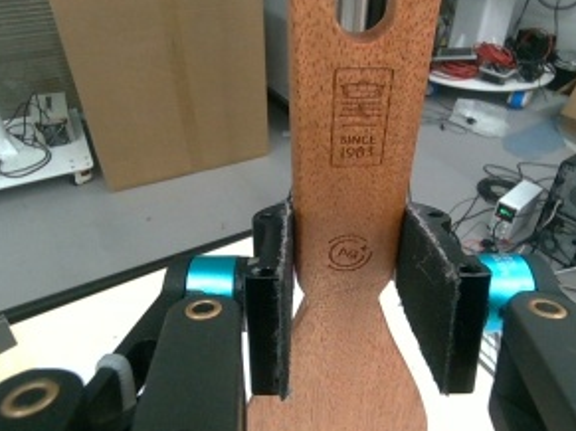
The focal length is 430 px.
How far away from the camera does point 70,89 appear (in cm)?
225.4

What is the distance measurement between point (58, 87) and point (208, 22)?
1044 mm

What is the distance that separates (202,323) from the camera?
2.47 inches

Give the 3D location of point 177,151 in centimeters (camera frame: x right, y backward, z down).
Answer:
(-47.4, -187.1, -27.6)

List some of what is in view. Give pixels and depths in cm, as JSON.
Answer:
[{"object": "small white box", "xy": [515, 204], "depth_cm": 148.6}]

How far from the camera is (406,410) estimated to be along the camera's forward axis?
0.11m

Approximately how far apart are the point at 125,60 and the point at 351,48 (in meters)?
1.71

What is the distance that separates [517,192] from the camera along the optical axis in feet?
5.02

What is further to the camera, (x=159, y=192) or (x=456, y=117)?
(x=456, y=117)

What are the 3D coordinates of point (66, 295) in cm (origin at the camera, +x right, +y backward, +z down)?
(-71.4, -140.5, 25.9)

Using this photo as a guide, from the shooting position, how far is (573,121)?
7.439 ft

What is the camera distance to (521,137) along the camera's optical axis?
2.22m

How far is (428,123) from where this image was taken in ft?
7.71

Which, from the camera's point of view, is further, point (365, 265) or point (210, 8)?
point (210, 8)

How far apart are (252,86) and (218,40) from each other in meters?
0.24

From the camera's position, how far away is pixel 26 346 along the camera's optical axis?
19.28 inches

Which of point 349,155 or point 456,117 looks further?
point 456,117

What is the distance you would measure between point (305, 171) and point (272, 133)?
2.21 m
